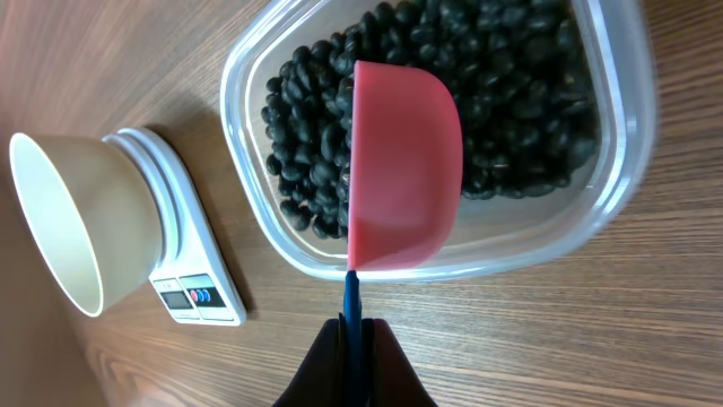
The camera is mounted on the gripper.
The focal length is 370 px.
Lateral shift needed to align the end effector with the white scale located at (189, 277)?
left 6.9 inches
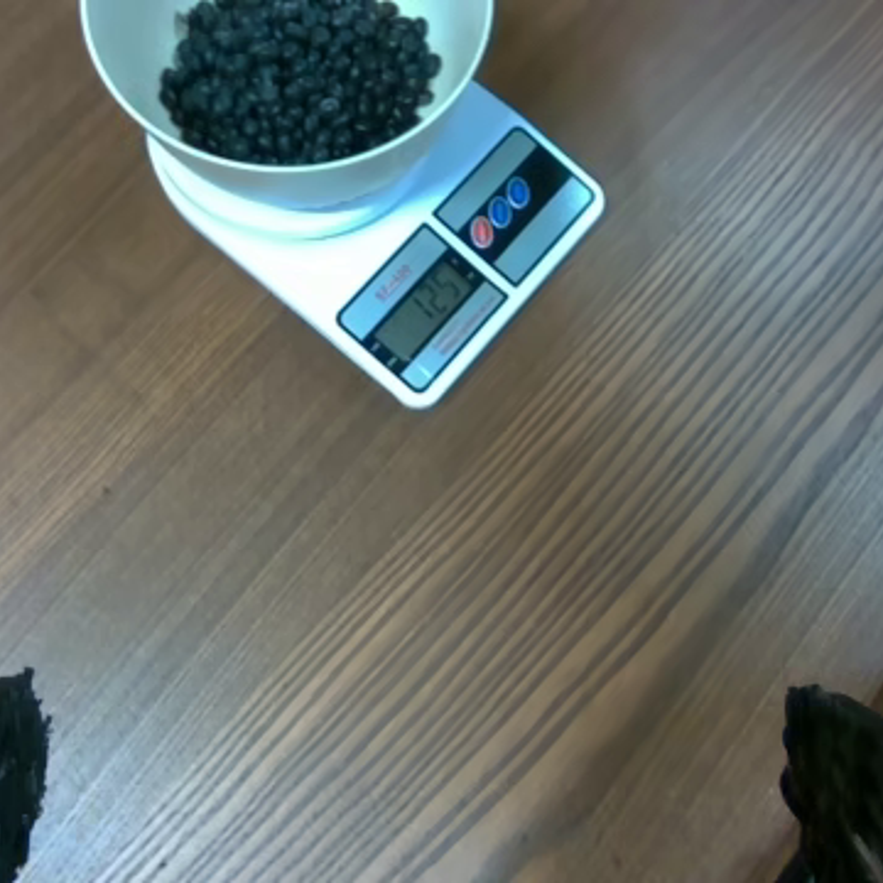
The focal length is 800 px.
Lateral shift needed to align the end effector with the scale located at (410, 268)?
left 0.4 inches
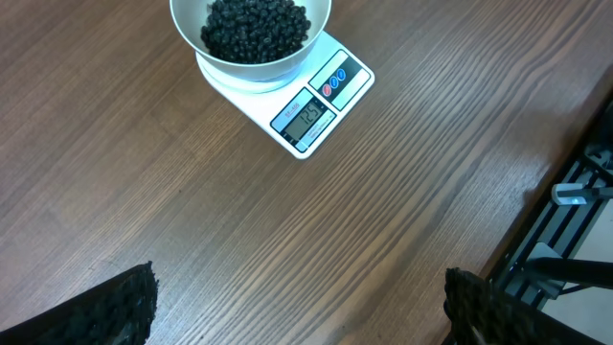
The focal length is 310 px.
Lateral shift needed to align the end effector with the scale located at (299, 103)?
left 0.4 inches
